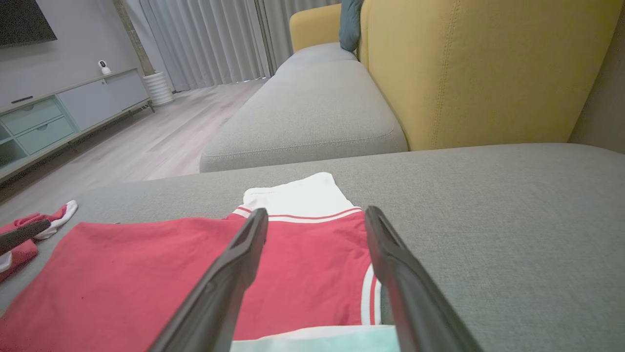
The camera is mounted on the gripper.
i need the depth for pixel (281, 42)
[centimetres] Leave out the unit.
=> 327.9
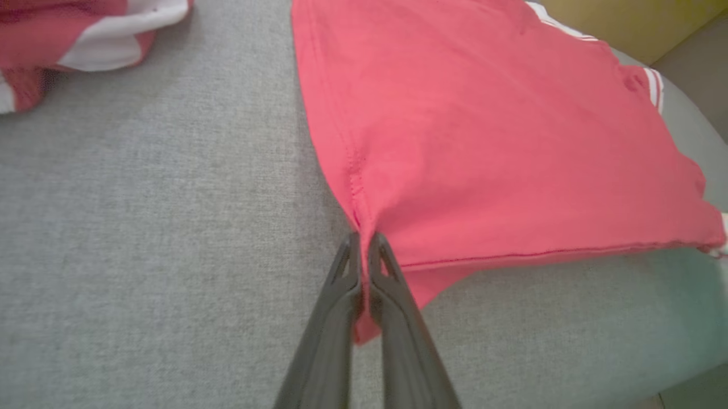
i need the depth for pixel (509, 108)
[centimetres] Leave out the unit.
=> 21.2
